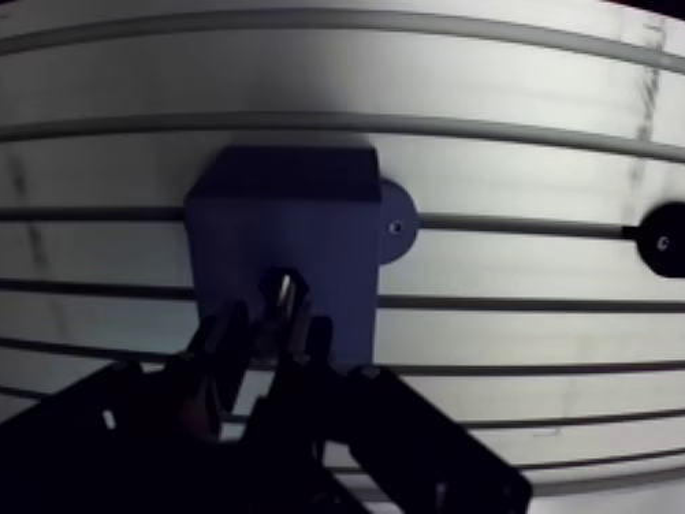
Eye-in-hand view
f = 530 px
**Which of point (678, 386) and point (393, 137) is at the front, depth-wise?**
point (393, 137)

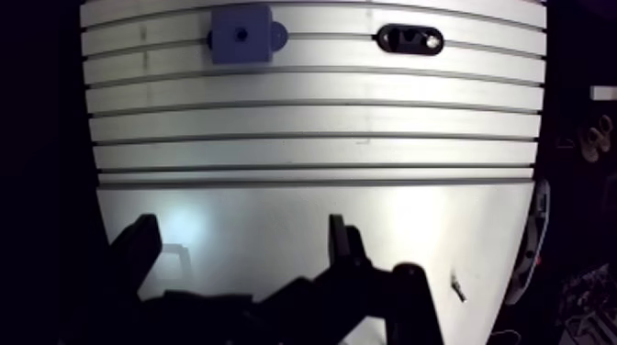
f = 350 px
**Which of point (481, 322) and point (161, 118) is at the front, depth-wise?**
point (161, 118)

